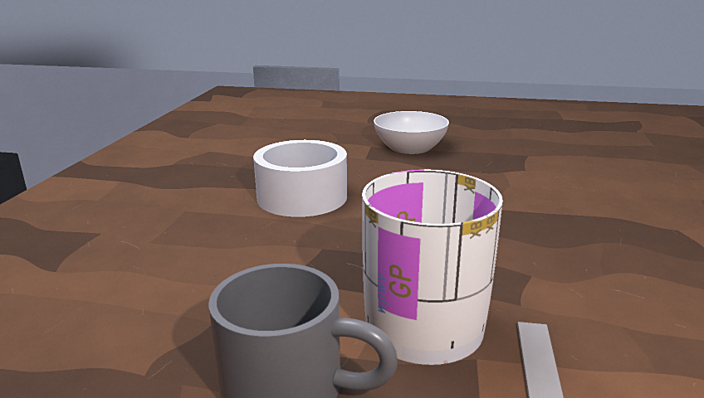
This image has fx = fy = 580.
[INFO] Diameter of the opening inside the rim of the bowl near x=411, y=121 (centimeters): 9.3 centimeters
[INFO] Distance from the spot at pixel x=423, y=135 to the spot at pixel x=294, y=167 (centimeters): 21.0 centimeters
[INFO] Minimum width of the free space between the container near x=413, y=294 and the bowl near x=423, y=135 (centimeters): 29.5 centimeters
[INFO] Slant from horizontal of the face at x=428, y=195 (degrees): 90 deg
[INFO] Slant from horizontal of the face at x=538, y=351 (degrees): 0 deg
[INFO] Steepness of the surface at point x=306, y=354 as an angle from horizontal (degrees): 90 deg
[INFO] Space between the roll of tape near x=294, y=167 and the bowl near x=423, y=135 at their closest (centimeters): 11.0 centimeters
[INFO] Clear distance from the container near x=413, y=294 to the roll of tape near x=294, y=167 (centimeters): 15.6 centimeters
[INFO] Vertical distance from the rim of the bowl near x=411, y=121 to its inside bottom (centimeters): 3.3 centimeters
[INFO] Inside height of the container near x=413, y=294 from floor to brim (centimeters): 9.2 centimeters
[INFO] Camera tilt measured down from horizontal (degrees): 24 deg
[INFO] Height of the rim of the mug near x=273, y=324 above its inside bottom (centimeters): 5.7 centimeters
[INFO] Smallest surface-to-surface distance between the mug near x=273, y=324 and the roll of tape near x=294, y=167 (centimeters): 19.8 centimeters
